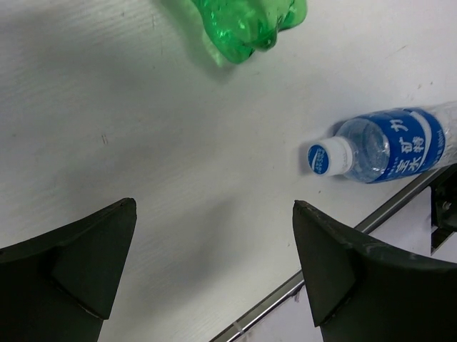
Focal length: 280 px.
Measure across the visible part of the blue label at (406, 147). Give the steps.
Physical span ≈ 5.8 cm
Opposite edges: (399, 109), (411, 175)
Span in the image = √((411 − 399)² + (175 − 109)²) = 67 px
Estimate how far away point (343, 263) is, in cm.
8.4
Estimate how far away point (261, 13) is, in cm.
16.1
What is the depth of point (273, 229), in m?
0.260
